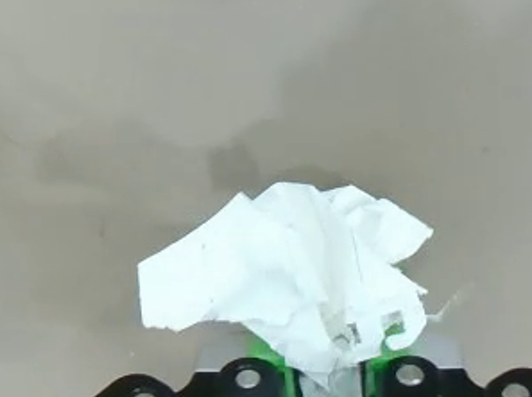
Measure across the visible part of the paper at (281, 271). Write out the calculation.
True span ≈ 4.6 cm
Endpoints: (201, 225), (407, 344)
Span in the image = √((407 - 201)² + (344 - 225)²) = 238 px
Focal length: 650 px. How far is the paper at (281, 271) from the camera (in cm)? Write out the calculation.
Distance from the camera = focal length × true span / span in the image = 650 × 4.6 / 238 = 12.6 cm
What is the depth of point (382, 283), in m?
0.12
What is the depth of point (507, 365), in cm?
16.5
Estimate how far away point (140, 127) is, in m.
0.15
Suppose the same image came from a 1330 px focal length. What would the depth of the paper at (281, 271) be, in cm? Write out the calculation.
Distance from the camera = focal length × true span / span in the image = 1330 × 4.6 / 238 = 25.7 cm
